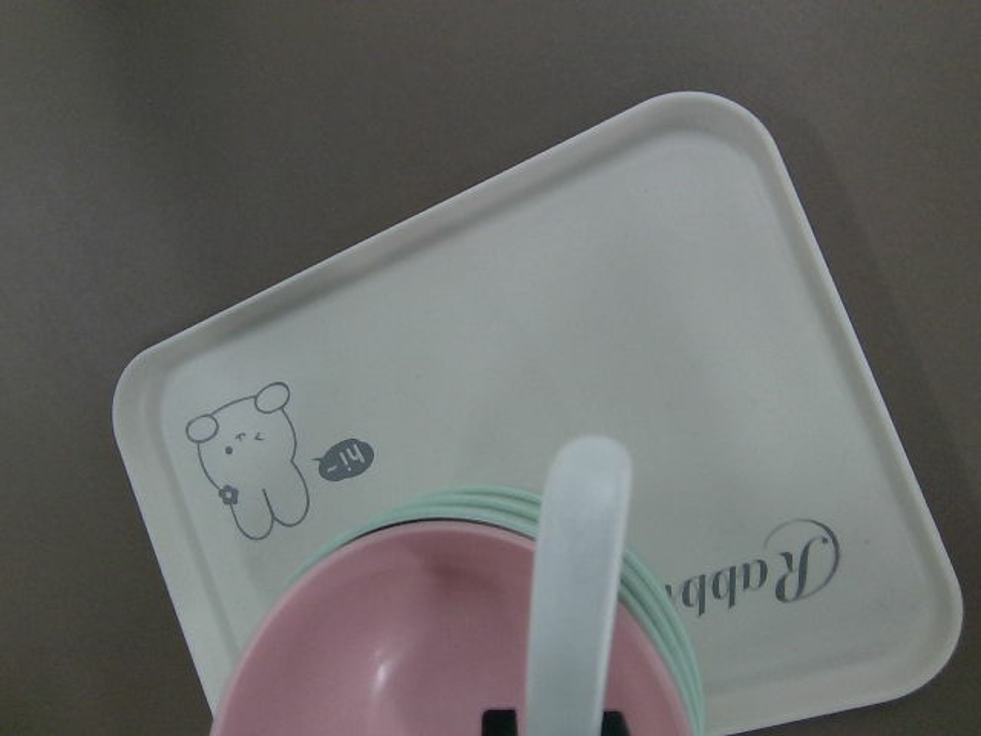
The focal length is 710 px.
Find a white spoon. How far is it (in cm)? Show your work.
Position in the image: (570, 675)
Edges: (533, 582), (616, 592)
Span in pixels = √((616 - 533)² + (592 - 582)²) = 84 px
Physical span ≈ 1.9 cm
Depth = focal length × physical span / span in pixels = 710 × 1.9 / 84 = 16.1 cm
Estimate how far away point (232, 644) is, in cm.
32.9
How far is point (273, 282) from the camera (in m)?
0.314
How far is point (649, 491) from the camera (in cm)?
26.6
